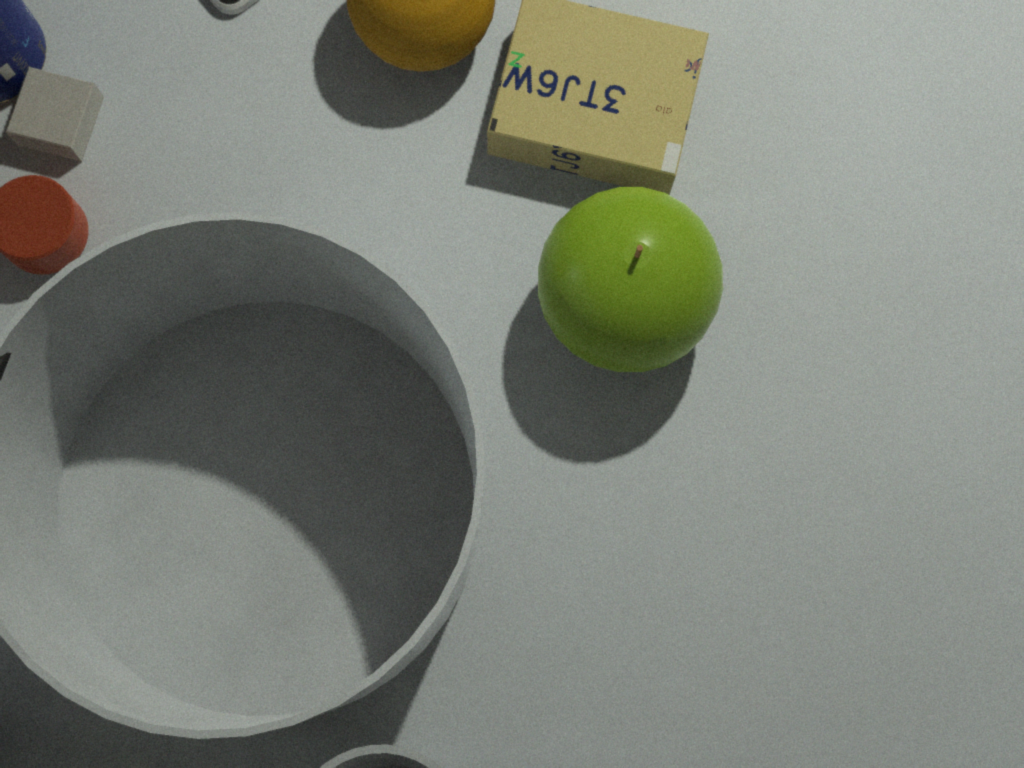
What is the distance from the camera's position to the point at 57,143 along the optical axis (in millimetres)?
670

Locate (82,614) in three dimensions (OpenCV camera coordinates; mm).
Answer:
(-190, 102, 636)

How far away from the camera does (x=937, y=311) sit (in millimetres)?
674

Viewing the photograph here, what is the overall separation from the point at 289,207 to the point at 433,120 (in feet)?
0.266

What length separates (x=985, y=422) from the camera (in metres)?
0.663

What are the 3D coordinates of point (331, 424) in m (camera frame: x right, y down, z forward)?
(-0.082, 0.019, 0.657)

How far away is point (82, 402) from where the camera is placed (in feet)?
2.127

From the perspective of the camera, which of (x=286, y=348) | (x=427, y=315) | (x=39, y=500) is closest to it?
(x=427, y=315)

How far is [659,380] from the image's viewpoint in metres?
0.666

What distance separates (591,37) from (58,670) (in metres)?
0.364

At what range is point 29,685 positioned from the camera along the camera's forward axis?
2.086ft

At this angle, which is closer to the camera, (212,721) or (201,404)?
(212,721)

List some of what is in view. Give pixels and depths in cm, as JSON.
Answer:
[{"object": "box", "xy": [596, 93], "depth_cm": 66.4}, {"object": "pot", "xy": [231, 476], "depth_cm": 65.2}]

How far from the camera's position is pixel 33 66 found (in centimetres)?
68.2

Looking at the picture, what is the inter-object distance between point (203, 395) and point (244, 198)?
3.84 inches

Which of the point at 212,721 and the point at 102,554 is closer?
the point at 212,721

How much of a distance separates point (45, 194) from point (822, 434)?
1.223ft

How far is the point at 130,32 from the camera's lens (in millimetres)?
701
